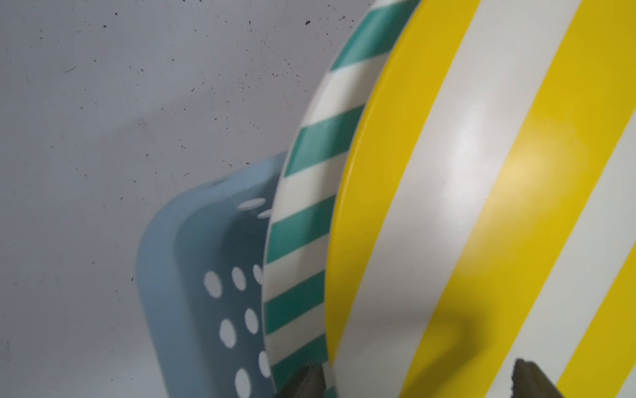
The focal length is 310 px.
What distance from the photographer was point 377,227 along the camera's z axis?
90mm

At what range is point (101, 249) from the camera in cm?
20.1

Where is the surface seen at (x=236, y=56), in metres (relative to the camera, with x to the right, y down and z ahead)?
(-0.046, -0.081, 0.204)

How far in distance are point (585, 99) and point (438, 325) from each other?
0.077 m

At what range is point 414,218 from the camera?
0.288ft

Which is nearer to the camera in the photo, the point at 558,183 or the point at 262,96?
the point at 558,183

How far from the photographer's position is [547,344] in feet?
0.314

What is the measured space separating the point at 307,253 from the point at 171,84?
0.520ft

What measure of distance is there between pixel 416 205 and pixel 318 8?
16.3 centimetres

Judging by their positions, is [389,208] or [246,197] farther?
[246,197]

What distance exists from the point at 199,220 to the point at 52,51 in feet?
0.597

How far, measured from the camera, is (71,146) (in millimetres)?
213

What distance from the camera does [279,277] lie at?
0.099m

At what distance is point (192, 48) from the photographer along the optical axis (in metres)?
0.209

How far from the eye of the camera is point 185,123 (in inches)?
8.04

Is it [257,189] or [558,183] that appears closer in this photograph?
[558,183]

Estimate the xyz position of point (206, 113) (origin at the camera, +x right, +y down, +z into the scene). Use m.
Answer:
(-0.063, -0.047, 0.203)

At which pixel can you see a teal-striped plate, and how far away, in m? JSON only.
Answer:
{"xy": [308, 232], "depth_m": 0.097}
